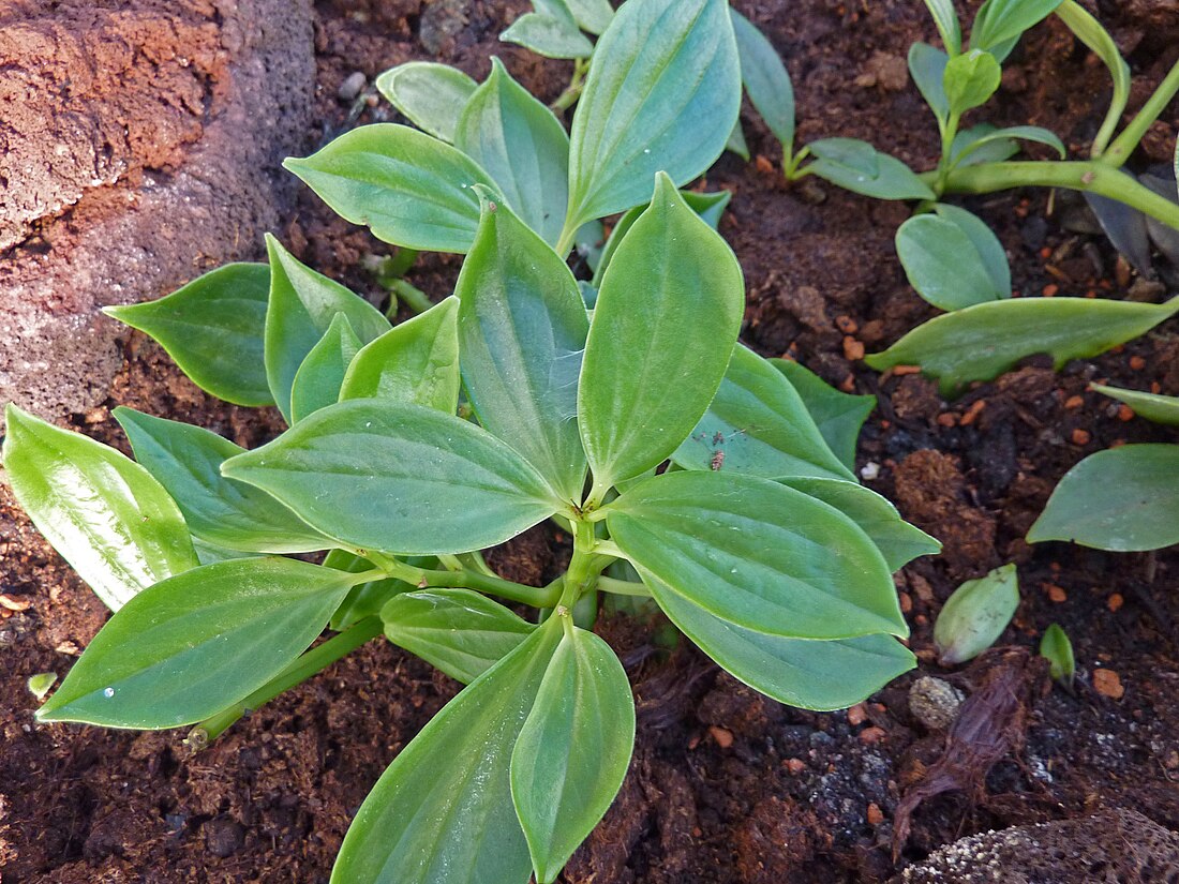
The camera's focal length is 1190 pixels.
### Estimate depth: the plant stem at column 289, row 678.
Somewhere near 0.274 m.

